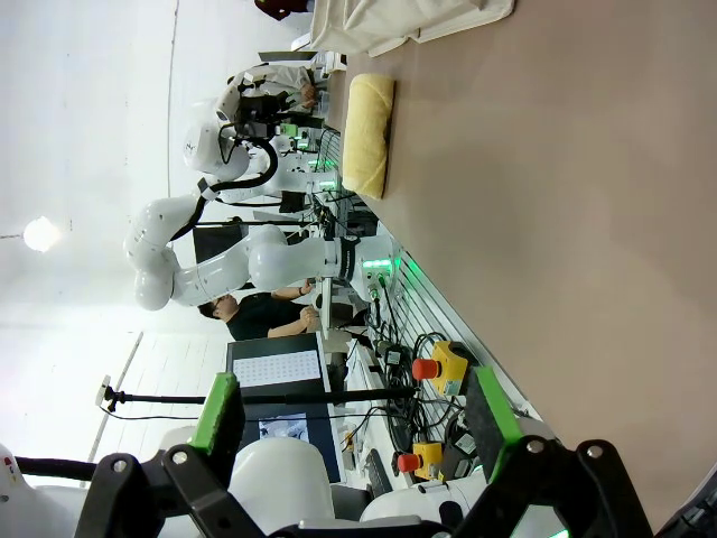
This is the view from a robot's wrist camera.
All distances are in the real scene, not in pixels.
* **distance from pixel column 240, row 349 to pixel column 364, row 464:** 0.62 m
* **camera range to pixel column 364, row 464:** 1.21 m
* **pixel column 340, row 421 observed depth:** 1.41 m
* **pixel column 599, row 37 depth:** 0.21 m
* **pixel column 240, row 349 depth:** 1.45 m
